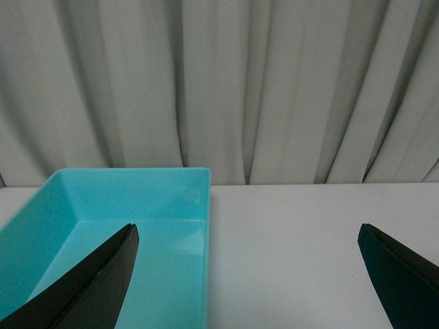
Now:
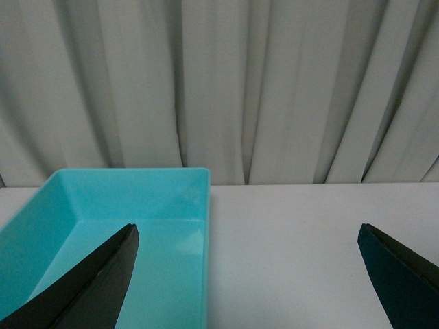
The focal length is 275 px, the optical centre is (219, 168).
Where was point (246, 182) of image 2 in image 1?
[247, 182]
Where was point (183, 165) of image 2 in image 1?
[183, 165]
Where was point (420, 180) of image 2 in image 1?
[422, 181]
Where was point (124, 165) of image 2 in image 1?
[124, 165]
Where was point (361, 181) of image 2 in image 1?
[362, 182]
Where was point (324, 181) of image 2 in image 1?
[325, 182]
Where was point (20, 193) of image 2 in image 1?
[20, 193]
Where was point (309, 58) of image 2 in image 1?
[310, 58]
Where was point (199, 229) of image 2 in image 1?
[199, 230]
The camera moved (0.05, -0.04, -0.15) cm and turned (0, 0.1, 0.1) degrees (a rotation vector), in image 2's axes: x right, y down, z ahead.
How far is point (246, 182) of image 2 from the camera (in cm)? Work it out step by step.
Same point in image 1: (247, 182)
Lens distortion: small
Corrected for the turn = (247, 182) rotated by (0, -0.1, -0.1) degrees = (247, 182)
Parallax in x = 247 - 246 = 1 px, too small to triangulate
Depth by eye: about 58.5 cm
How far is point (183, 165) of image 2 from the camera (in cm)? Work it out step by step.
Same point in image 1: (183, 165)
Lens distortion: small
Corrected for the turn = (183, 165) rotated by (0, -0.1, -0.1) degrees = (183, 165)
Parallax in x = 183 - 183 = 0 px, too small to triangulate
Depth by eye: about 55.4 cm
